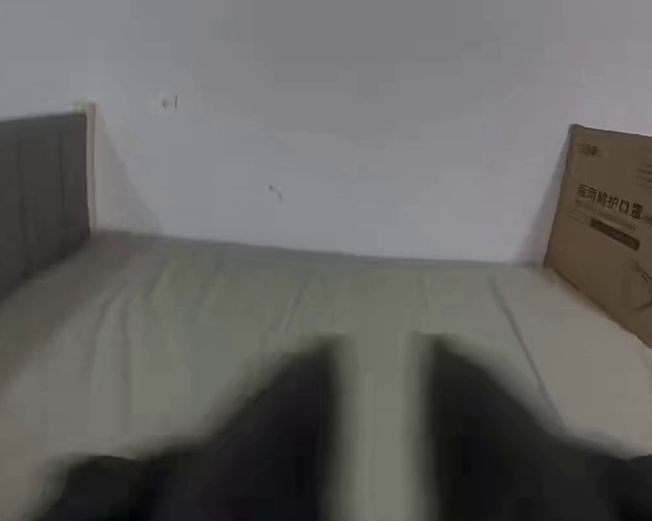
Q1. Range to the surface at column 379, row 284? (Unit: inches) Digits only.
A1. 36.4

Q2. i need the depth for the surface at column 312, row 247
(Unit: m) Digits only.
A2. 1.105

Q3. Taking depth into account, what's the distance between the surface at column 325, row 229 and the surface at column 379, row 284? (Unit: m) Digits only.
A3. 0.259

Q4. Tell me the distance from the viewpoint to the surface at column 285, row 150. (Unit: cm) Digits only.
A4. 98.9

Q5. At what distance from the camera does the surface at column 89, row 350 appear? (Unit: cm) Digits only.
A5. 55.6

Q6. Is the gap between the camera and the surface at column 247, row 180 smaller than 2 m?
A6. yes

